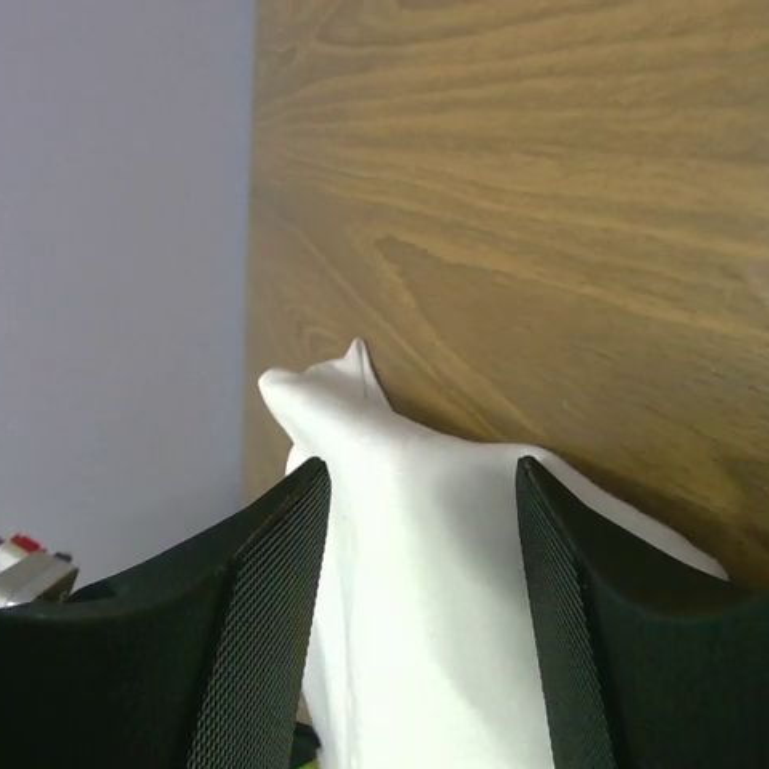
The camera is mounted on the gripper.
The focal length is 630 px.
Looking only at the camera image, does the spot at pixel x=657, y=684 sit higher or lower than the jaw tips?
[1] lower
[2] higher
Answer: [1] lower
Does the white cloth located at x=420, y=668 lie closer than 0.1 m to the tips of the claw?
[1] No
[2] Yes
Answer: [2] Yes
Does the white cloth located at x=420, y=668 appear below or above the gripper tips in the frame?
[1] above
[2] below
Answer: [2] below
